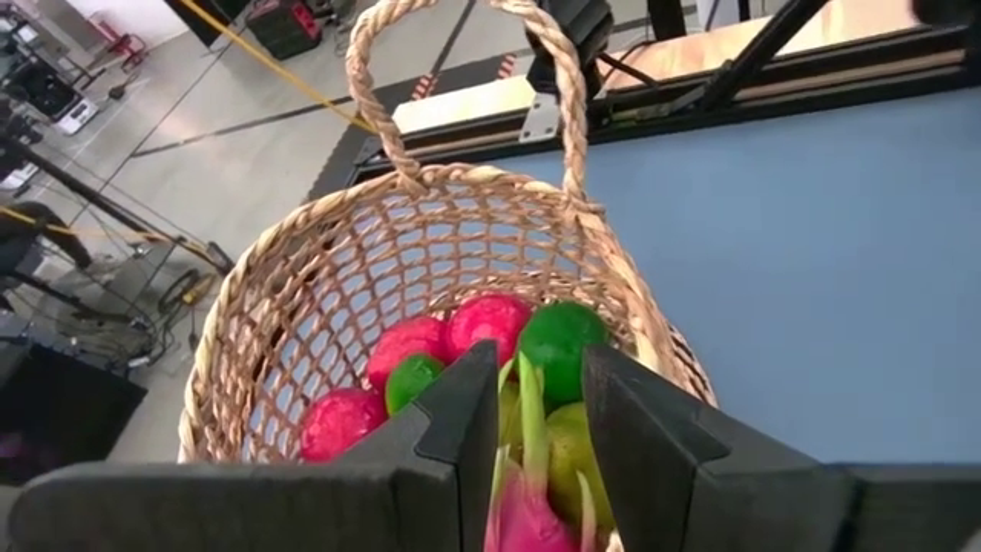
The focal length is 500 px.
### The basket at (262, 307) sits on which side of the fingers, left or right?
left

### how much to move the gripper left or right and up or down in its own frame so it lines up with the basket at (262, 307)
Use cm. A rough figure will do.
left: 16 cm; down: 7 cm

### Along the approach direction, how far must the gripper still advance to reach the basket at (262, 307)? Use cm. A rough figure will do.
20 cm

